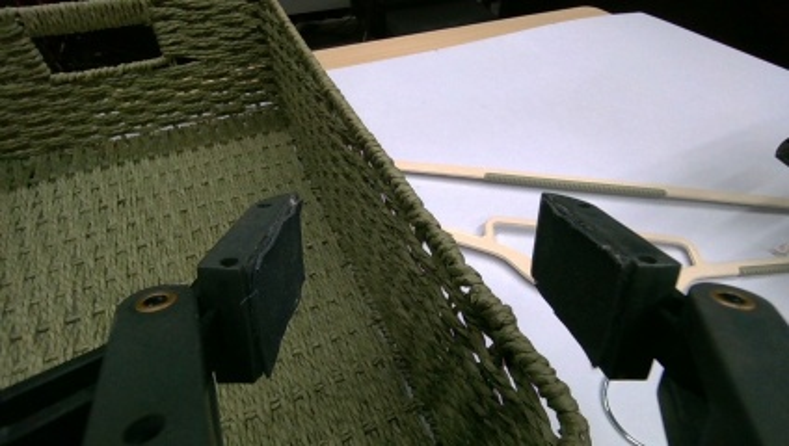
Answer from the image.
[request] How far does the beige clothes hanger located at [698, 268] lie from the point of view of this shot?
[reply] 29.2 cm.
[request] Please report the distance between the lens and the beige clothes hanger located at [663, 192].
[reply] 34.7 cm.
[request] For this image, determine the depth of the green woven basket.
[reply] 32.4 cm.
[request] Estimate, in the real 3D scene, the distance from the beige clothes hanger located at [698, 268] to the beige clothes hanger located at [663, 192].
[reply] 8.2 cm.
